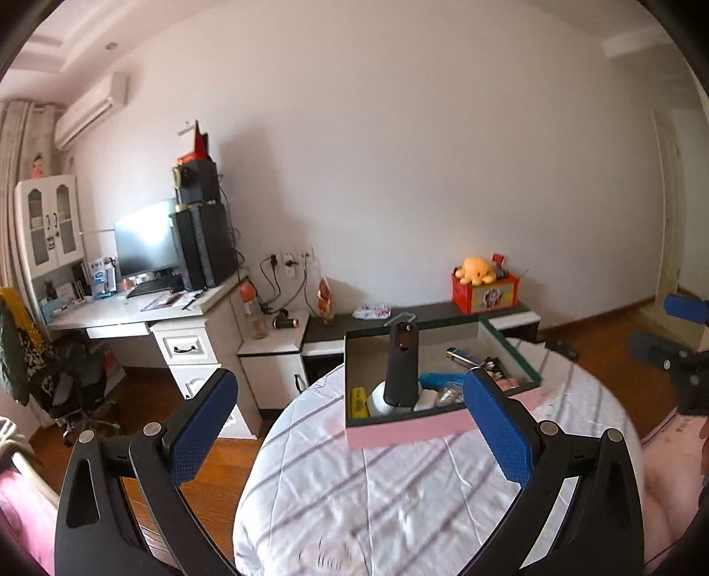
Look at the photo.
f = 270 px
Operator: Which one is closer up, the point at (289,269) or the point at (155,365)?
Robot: the point at (289,269)
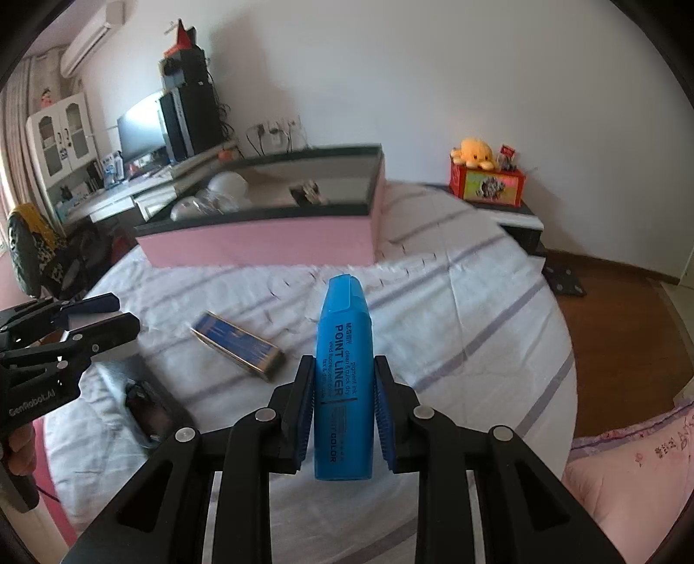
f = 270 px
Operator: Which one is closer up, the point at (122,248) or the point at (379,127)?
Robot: the point at (379,127)
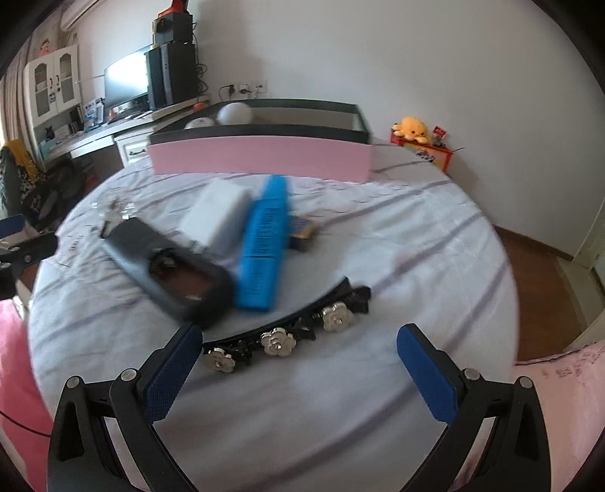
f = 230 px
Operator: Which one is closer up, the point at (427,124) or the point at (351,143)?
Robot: the point at (351,143)
